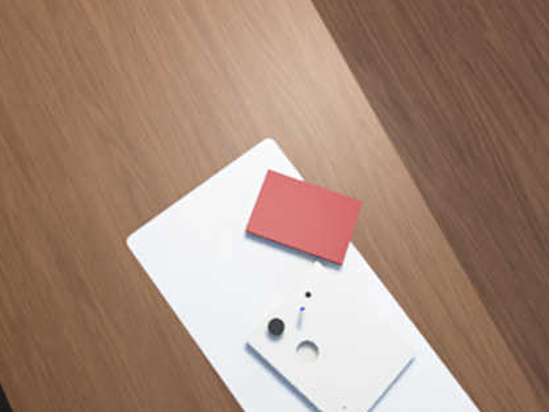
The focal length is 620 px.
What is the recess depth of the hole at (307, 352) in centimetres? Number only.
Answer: 1.6
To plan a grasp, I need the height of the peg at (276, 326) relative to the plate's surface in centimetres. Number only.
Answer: 1.4
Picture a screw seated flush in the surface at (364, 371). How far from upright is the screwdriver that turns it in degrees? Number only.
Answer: 0
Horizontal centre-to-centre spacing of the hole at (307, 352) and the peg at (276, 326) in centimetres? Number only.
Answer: 5.3
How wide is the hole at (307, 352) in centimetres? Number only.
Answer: 3.1
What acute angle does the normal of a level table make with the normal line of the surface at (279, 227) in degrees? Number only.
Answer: 11
